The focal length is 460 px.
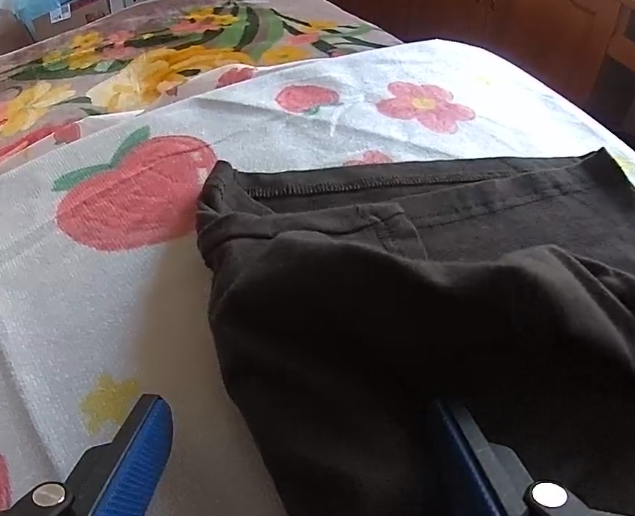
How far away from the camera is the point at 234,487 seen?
0.12 meters

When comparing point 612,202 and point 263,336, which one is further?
point 612,202

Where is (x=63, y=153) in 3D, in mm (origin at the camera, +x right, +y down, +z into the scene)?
(-129, -56, 209)

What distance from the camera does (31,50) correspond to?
2.967 ft

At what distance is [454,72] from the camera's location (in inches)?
10.92

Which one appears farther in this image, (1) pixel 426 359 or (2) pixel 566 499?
(1) pixel 426 359

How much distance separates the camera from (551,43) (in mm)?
1045

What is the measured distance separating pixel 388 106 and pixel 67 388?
0.675 feet

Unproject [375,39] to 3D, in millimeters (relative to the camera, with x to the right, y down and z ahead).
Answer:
(130, -479, 932)

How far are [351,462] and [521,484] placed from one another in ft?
0.14

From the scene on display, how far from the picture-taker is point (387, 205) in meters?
0.18

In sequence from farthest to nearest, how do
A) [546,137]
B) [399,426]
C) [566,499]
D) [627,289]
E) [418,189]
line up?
[546,137], [418,189], [627,289], [399,426], [566,499]

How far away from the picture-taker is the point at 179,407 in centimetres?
12.9

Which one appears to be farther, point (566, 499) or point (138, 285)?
point (138, 285)

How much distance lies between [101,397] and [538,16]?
1.32 m

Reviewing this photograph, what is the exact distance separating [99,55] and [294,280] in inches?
39.32

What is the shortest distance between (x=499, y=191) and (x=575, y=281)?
7.9 cm

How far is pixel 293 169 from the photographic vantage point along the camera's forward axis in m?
0.20

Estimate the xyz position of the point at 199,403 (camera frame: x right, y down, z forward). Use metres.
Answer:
(-0.035, 0.043, 0.131)

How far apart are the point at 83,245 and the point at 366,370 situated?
0.12 meters

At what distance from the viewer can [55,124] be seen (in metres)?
0.71

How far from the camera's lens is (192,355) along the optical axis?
0.464 feet

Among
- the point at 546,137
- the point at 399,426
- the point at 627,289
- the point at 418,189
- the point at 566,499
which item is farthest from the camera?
the point at 546,137
